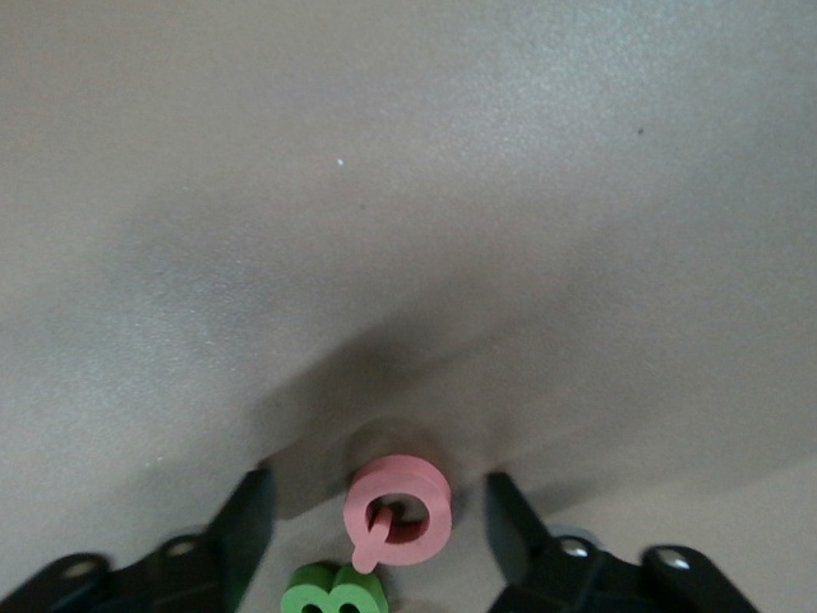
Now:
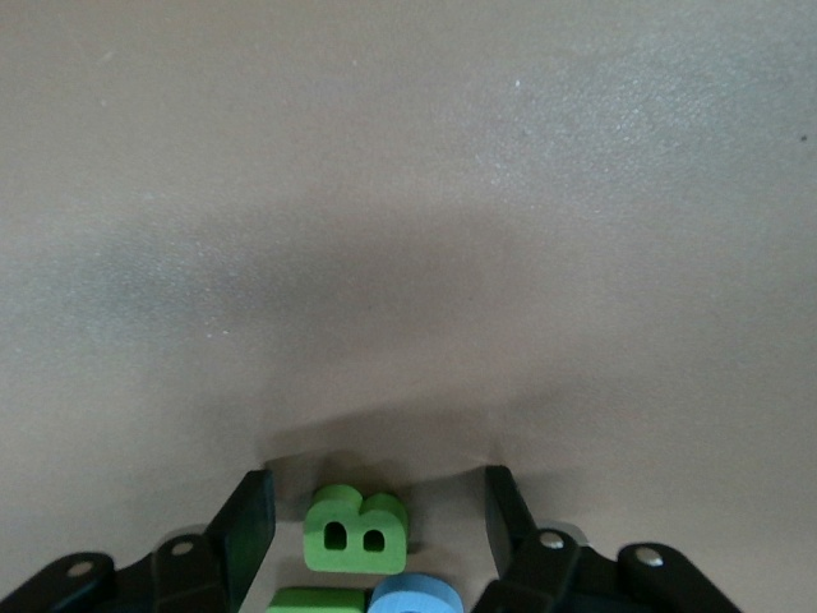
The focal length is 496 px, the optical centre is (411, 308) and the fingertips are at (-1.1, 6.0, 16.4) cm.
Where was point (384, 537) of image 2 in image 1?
[359, 609]
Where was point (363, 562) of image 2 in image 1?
out of view
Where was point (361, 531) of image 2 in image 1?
[336, 605]
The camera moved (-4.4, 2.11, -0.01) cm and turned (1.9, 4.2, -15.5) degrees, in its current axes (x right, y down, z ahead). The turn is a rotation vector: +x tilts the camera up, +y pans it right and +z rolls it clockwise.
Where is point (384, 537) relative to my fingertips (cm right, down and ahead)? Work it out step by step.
Match in image 1: (359, 609)
Lens distortion: small
Corrected for the turn = (359, 609) rotated by (-1.9, -4.2, 15.5) degrees = (237, 606)
Disparity in x = 237 - 384 = -147 px
Pixels from centre = 237 - 411 = -174 px
Depth = (focal length * move right - pixels from centre * move ahead) / disparity = (496 * (-4.4) - (-174) * (-0.01)) / (-147) = (-2182.4 - 1.74) / (-147) = -2184.14 / (-147) = 14.9 cm
Right of the camera = (x - centre x) * depth / focal length = (384 - 411) * 14.9 / 496 = -0.8 cm
Down from the camera = (y - centre y) * depth / focal length = (537 - 308) * 14.9 / 496 = 6.9 cm
Offset = (right, down, depth) - fingertips = (-0.8, 6.9, 14.9) - (-1.1, 6.0, 16.4) = (0.3, 0.9, -1.5) cm
Is that point where the fingertips would close? yes
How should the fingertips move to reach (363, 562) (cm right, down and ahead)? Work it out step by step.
Match in image 1: out of view, so can't triangulate
Estimated depth ~ 15.0 cm
Right of the camera = (x - centre x) * depth / focal length = (363 - 411) * 15.0 / 496 = -1.5 cm
Down from the camera = (y - centre y) * depth / focal length = (562 - 308) * 15.0 / 496 = 7.7 cm
Offset = (right, down, depth) - fingertips = (-1.5, 7.7, 15.0) - (-1.1, 6.0, 16.4) = (-0.4, 1.7, -1.4) cm
Is that point where the fingertips would close? maybe
